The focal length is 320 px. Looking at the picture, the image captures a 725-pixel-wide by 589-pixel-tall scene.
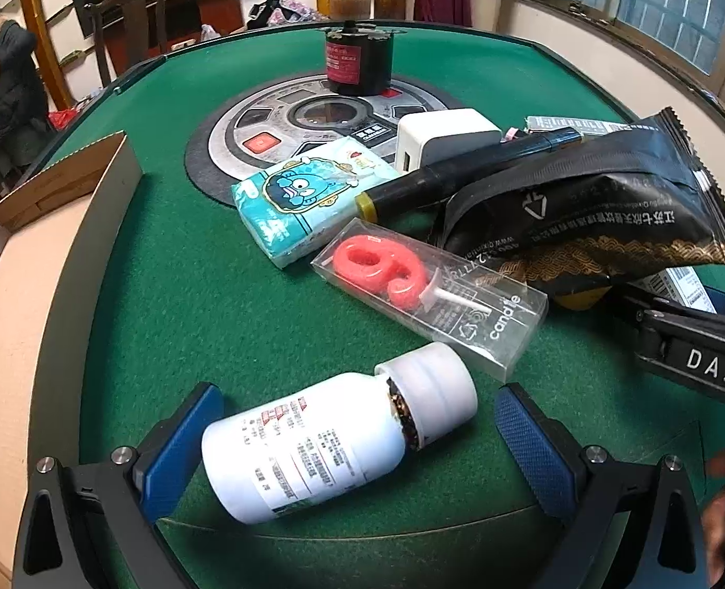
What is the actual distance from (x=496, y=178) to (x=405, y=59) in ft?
1.05

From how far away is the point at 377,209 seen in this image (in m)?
0.14

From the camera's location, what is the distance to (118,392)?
0.362 ft

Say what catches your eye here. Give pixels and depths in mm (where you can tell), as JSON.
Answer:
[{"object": "white charger", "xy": [444, 142], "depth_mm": 134}, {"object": "green felt table", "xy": [163, 275], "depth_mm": 144}, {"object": "boxed red candle", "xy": [429, 290], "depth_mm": 118}, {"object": "cardboard box", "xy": [43, 275]}, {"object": "black snack bag", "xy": [596, 202], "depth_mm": 73}, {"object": "black marker", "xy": [465, 170], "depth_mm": 137}]

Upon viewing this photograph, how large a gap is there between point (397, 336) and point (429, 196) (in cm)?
6.4

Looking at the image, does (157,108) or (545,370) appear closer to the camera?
(545,370)

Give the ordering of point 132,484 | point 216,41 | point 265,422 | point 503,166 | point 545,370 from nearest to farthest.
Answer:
1. point 132,484
2. point 265,422
3. point 545,370
4. point 503,166
5. point 216,41

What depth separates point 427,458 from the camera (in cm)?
10.2

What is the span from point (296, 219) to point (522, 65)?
1.491ft

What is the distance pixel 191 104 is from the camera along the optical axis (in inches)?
10.13

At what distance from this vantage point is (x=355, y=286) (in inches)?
5.01

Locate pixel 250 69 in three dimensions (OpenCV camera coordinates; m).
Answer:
(-0.136, -0.275, 0.303)

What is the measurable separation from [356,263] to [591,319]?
119mm

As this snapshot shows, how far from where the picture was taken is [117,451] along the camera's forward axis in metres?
0.06

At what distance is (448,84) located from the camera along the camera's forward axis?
26.6 cm

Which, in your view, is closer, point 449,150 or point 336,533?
point 336,533

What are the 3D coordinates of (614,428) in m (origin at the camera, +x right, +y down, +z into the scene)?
(0.113, 0.060, 0.101)

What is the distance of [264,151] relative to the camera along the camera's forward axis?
195 millimetres
